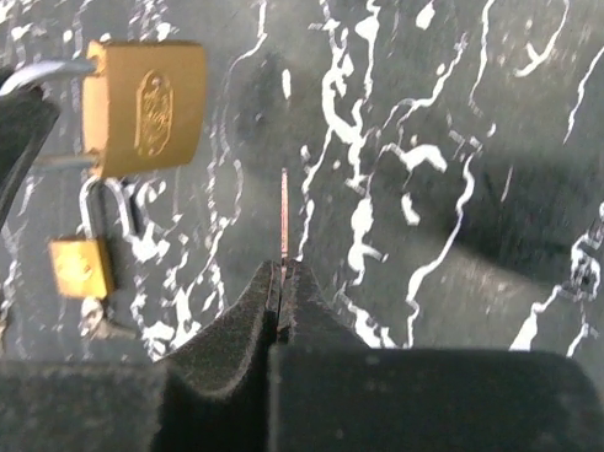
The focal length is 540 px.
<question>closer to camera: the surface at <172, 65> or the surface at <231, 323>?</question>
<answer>surface at <231, 323></answer>
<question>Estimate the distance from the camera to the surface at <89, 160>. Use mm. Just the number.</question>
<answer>180</answer>
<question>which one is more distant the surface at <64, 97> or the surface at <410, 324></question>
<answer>surface at <64, 97></answer>
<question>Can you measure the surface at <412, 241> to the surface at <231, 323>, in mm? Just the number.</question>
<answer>116</answer>
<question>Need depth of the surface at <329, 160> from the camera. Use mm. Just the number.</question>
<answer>209</answer>
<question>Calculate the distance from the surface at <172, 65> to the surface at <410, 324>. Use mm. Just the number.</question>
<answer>130</answer>
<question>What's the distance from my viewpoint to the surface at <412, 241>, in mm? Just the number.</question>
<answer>200</answer>
